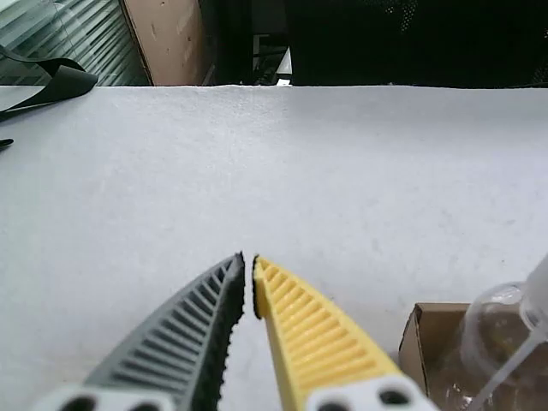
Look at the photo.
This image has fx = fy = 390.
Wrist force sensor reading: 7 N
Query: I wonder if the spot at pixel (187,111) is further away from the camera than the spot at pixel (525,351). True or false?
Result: true
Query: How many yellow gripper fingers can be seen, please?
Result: One
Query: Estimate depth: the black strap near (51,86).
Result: 456 millimeters
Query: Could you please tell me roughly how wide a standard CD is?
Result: A standard CD is about 12 centimetres in diameter.
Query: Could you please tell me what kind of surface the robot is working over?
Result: A plain white tabletop
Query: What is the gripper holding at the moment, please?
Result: Nothing
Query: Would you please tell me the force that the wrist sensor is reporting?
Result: The wrist sensor is reporting a force of 7 N.
